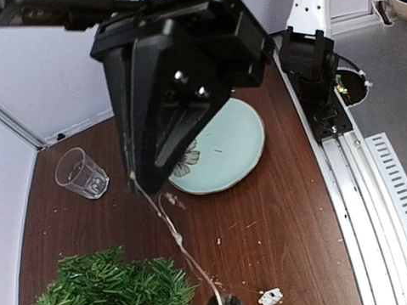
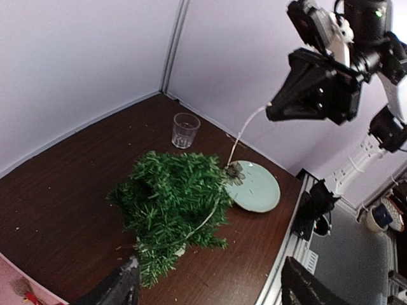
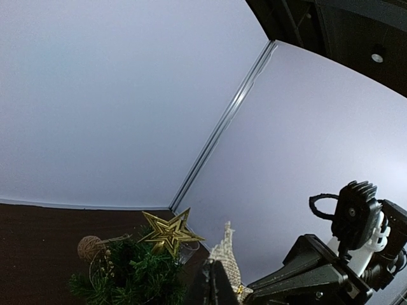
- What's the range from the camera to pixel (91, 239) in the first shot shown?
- 52.7 cm
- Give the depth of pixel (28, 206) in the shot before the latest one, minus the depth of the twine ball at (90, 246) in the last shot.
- 7.4 cm
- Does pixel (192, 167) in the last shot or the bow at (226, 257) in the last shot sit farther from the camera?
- pixel (192, 167) in the last shot
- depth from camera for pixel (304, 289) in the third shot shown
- 13.5 cm
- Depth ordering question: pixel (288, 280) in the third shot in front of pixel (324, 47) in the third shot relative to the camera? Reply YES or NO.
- YES
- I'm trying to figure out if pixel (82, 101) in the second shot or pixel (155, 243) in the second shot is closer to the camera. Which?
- pixel (155, 243) in the second shot
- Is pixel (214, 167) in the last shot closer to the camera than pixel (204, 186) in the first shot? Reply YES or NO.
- NO
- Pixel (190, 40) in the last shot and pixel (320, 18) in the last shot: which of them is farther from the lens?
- pixel (320, 18) in the last shot
